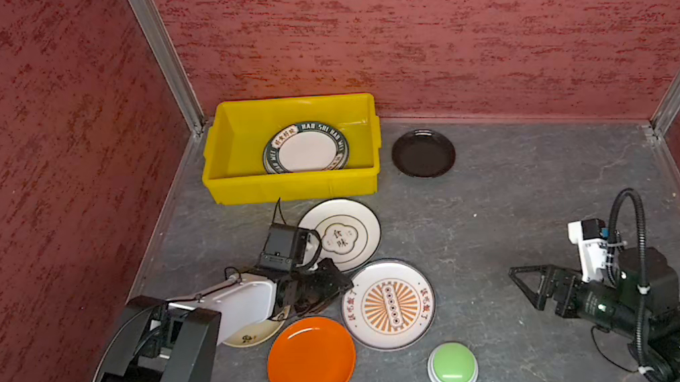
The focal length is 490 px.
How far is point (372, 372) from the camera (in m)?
0.85
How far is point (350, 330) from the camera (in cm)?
87.6
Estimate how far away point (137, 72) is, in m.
1.03
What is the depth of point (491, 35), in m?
1.08
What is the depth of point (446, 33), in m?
1.07
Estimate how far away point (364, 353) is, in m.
0.87
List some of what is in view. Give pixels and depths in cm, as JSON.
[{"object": "white plate orange sunburst", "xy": [385, 304], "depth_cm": 92.5}, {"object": "small black dish", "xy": [421, 152], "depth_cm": 116.7}, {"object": "green push button", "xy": [452, 368], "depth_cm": 83.2}]
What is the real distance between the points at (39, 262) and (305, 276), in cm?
39.9
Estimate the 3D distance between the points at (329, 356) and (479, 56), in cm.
71.6
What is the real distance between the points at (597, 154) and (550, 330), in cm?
48.8
